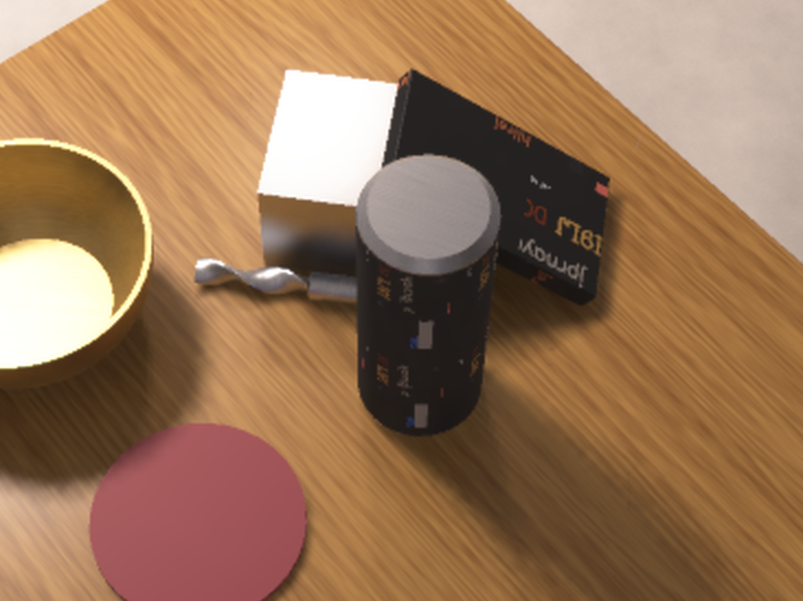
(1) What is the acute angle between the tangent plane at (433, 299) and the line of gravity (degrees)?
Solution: About 0°
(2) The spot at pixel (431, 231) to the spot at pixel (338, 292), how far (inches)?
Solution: About 5.5 inches
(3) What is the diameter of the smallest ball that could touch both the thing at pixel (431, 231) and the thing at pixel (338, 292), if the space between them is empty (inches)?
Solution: About 0.4 inches
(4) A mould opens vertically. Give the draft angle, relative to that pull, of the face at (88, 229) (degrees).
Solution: About 41°
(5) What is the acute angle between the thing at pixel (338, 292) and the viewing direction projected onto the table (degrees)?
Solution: About 83°
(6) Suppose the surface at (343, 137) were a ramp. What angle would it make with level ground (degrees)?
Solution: About 0°
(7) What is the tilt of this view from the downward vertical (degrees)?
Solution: About 32°
